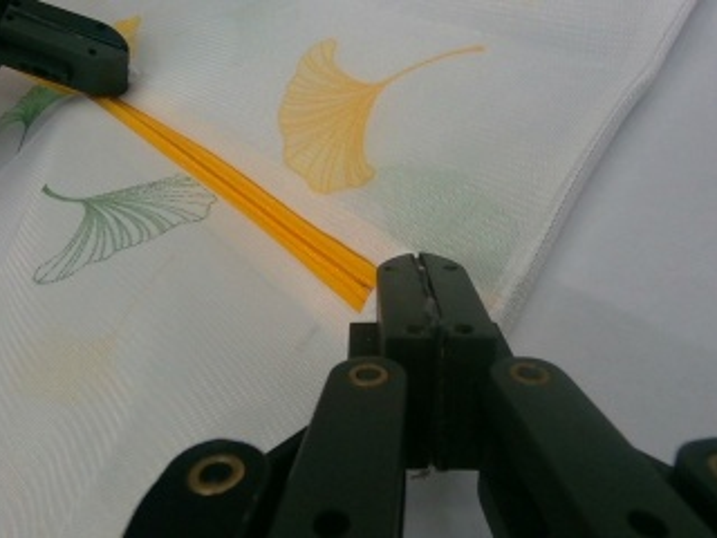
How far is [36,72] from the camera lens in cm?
18.4

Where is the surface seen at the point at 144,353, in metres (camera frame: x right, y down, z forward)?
(-0.056, 0.022, 0.131)

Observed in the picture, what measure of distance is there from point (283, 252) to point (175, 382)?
0.137 feet

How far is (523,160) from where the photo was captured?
0.11m

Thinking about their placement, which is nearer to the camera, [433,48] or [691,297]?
[691,297]

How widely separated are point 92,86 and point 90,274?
80mm

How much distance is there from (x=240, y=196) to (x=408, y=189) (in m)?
0.05

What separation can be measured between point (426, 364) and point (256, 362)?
0.06 metres

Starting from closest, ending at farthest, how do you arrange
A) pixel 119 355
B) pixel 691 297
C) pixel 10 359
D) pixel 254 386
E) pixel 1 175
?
pixel 691 297 < pixel 254 386 < pixel 119 355 < pixel 10 359 < pixel 1 175

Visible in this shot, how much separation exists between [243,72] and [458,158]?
96mm

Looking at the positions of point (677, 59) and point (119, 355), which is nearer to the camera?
point (677, 59)

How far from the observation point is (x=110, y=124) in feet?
0.62

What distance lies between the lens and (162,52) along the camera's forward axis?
19.6cm

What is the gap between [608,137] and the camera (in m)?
0.10

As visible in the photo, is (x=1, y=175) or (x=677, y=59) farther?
(x=1, y=175)

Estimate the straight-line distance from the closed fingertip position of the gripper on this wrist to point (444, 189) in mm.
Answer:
25

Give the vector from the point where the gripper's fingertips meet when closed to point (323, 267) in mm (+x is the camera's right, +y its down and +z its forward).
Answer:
(-21, -7, 3)

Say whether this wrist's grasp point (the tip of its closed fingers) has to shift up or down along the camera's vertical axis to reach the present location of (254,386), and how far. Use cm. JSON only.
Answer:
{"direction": "down", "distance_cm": 2.0}

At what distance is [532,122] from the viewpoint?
0.372 ft

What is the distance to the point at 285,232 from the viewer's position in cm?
12.6

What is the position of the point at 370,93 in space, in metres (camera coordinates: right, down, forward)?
(0.004, -0.051, 0.140)

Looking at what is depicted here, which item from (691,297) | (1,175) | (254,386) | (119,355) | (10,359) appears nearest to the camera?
(691,297)

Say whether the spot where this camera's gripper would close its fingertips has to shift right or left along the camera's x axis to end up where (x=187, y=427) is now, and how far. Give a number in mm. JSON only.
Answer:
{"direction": "left", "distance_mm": 53}

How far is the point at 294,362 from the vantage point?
10.9 cm

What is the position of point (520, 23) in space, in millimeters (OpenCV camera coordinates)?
(43, -65, 126)

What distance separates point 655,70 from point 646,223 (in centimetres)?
3.7

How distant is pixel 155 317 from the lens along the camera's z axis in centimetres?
13.5
